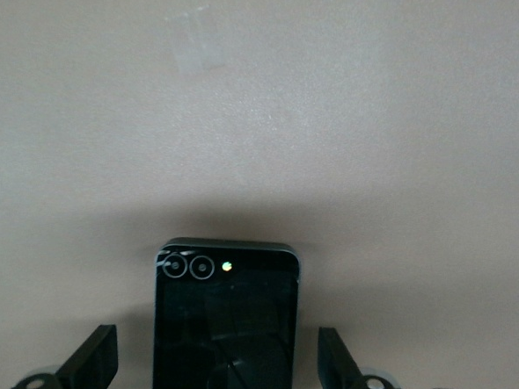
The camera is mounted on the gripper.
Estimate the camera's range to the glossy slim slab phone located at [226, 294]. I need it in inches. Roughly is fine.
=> 6
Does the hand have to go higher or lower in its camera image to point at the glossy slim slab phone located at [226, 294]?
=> up
